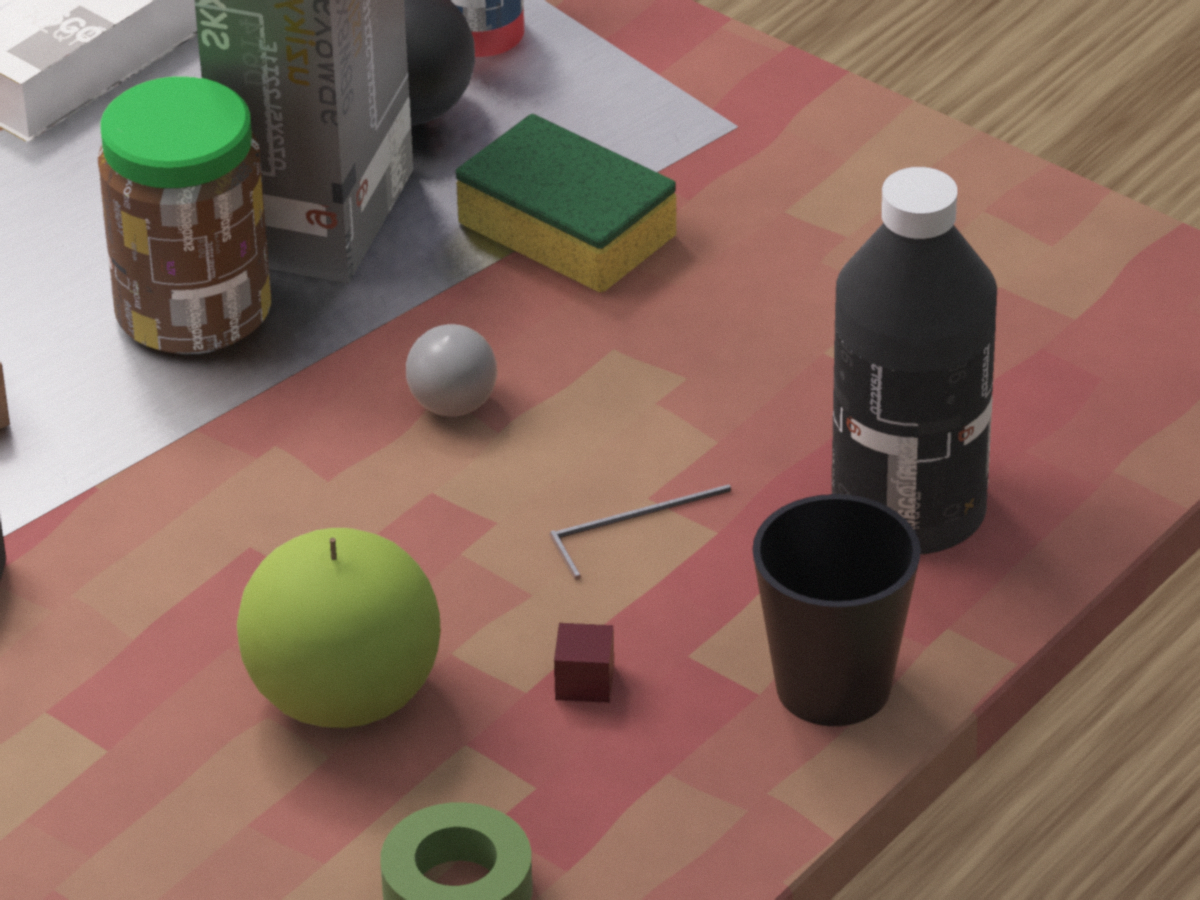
How far away from the viewer does the jar at (184,215) sit?
2.01 m.

Estimate the camera's range to the bottle at (916,365).
1.90 m.

How far off is the hex key at (624,517) from whoever took this picture?
1.98 m.

